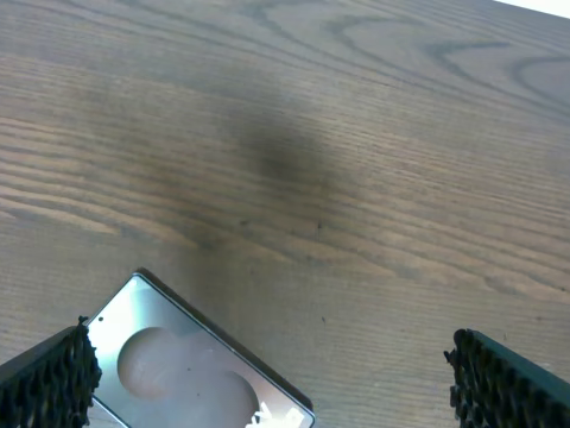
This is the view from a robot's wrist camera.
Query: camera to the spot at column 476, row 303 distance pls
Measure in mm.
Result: 317 mm.
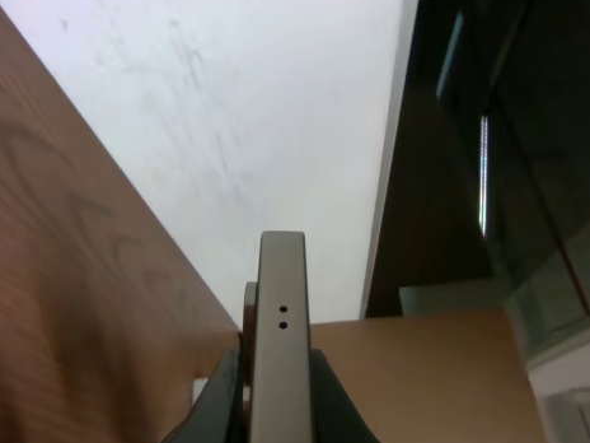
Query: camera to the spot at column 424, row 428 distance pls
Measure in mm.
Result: 1027 mm.
